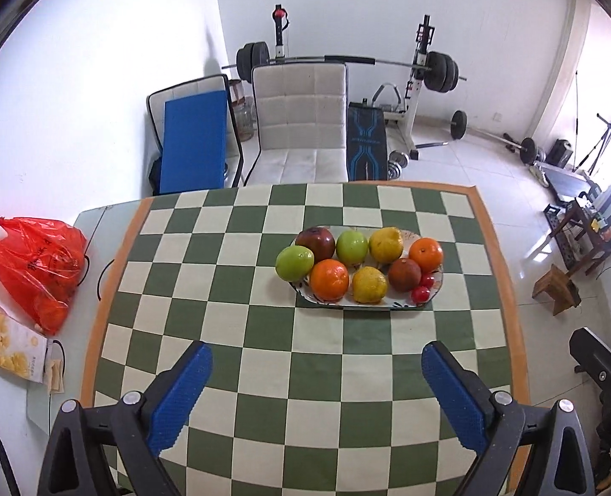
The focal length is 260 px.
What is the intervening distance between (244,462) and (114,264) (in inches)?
19.71

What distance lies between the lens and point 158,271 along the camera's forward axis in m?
0.471

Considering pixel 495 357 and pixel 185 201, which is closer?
pixel 495 357

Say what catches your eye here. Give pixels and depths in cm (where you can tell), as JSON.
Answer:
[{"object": "orange", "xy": [426, 254], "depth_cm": 39.5}, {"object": "dark red apple", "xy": [315, 242], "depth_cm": 40.7}, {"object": "brownish-red fruit", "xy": [404, 275], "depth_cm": 37.7}, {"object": "yellow citrus", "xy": [384, 245], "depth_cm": 40.6}, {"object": "red bag", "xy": [33, 268]}, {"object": "green apple", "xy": [351, 246], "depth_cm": 41.4}]

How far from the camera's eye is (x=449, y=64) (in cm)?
119.5

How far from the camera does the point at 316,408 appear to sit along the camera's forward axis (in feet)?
1.068

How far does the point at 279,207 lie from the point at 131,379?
1.492 feet

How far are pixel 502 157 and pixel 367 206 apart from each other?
231.2 centimetres

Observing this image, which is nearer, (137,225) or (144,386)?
(144,386)

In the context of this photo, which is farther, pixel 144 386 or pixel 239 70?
pixel 239 70

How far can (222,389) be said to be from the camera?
1.130 feet

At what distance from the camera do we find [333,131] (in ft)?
3.484

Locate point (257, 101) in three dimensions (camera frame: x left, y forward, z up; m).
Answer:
(0.207, 0.975, 0.628)

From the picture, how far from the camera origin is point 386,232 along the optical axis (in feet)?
1.345

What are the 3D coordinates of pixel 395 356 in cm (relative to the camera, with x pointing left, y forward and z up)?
(-14.0, 36.1, -16.6)

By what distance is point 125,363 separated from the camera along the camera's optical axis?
0.364 meters

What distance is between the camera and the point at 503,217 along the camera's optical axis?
1.417 metres

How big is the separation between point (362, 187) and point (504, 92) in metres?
2.379
